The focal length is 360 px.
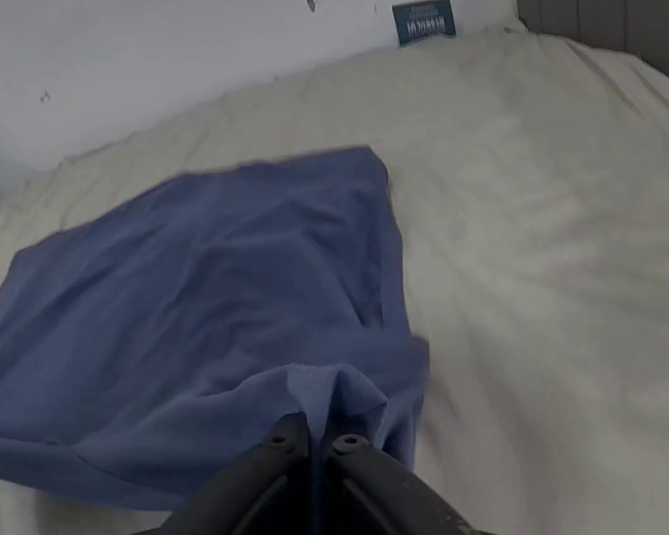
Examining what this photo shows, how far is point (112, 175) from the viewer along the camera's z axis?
0.68 meters

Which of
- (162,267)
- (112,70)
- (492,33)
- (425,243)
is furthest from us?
(112,70)

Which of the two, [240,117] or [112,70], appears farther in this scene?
[112,70]

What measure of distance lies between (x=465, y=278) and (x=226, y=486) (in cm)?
23.7

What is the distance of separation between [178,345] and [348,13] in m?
1.02

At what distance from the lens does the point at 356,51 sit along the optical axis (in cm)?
95.3

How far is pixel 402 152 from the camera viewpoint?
1.341 ft

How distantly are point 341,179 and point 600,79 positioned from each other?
452 mm

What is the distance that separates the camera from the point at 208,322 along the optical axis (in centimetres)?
26.7

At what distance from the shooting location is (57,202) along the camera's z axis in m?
0.68

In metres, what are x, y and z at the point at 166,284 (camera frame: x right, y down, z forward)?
(-0.153, 0.016, 0.307)

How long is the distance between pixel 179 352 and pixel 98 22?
117.0 centimetres

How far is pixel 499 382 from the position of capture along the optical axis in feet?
0.67

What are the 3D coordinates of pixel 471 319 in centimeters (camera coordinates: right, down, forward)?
(9.6, 3.7, 24.1)

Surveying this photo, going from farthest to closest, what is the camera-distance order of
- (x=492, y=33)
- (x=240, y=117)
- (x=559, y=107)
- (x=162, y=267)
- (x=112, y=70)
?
1. (x=112, y=70)
2. (x=492, y=33)
3. (x=240, y=117)
4. (x=559, y=107)
5. (x=162, y=267)

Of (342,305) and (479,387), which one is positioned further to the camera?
(342,305)

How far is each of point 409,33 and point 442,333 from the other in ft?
3.31

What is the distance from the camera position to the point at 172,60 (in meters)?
0.93

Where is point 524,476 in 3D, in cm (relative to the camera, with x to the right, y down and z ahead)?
(10.6, 11.6, 16.2)

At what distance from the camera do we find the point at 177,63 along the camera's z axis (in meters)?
0.94

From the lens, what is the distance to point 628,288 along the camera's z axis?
213 mm

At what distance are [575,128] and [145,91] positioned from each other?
1.18 meters

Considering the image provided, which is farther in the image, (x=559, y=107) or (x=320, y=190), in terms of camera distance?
(x=559, y=107)
